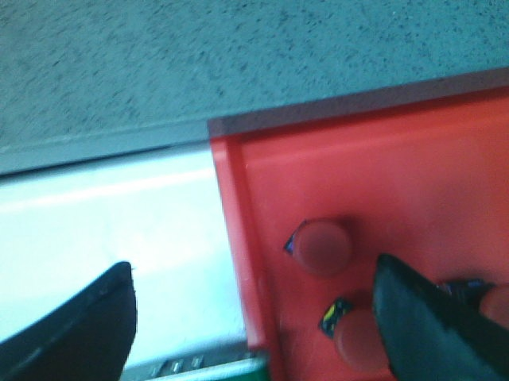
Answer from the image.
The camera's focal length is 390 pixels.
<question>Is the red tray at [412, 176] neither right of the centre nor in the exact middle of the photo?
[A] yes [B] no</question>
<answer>[B] no</answer>
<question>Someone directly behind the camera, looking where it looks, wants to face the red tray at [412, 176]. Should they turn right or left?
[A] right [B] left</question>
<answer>[A] right</answer>
